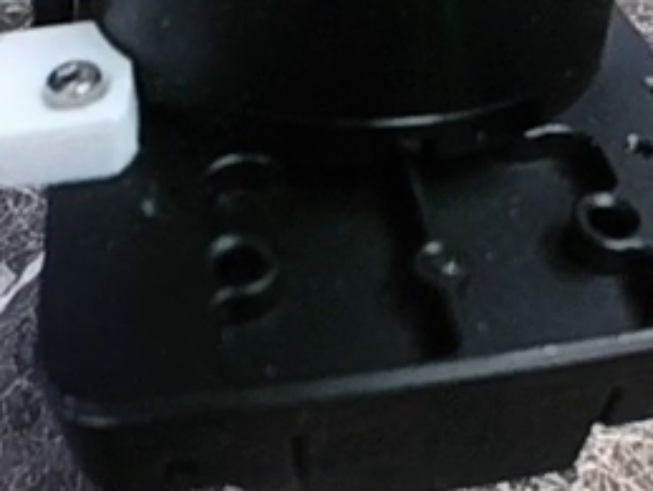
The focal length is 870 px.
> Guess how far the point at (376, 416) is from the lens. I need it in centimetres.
From where the picture was taken, the point at (376, 416) is about 6.4 centimetres away.
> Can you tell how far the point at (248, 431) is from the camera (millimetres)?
The depth of the point at (248, 431) is 64 millimetres.
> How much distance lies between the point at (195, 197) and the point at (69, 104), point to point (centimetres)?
A straight line from the point at (195, 197) to the point at (69, 104) would be 1.4 centimetres long.
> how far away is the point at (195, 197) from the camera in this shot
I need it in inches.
From the lens, the point at (195, 197) is about 2.9 inches away.
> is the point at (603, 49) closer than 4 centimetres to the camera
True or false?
false
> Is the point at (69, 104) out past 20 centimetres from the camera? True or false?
false
